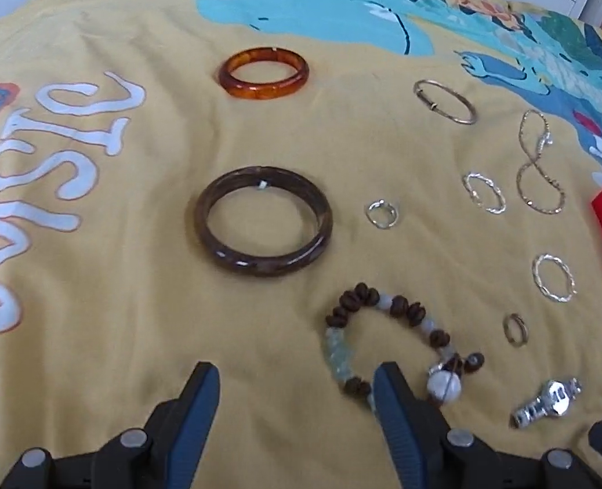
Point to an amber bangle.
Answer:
(264, 73)

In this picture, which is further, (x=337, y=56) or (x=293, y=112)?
(x=337, y=56)

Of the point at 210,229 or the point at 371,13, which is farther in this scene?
the point at 371,13

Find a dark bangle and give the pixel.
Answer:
[264,224]

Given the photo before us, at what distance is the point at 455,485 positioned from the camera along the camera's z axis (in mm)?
59

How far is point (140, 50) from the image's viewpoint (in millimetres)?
287

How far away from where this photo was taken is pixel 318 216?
196 millimetres

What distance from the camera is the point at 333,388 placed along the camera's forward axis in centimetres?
14.1

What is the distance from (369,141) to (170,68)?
0.183 meters

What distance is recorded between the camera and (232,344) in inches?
5.72

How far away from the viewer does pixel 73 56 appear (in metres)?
0.274

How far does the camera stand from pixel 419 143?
0.851 feet

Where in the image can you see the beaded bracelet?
(395, 345)

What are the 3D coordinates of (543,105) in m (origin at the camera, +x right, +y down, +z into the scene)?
(0.318, -0.192, 0.366)

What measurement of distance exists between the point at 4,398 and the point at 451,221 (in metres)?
0.267

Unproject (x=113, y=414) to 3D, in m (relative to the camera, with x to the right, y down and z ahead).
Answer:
(-0.076, 0.067, 0.118)

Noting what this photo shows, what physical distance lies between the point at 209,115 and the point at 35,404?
211 mm

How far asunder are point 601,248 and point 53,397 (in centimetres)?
39.4

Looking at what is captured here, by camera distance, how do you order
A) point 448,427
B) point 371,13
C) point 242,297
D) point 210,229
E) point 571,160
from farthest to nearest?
point 371,13 > point 571,160 > point 210,229 > point 242,297 > point 448,427

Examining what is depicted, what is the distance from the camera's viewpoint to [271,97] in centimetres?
26.3
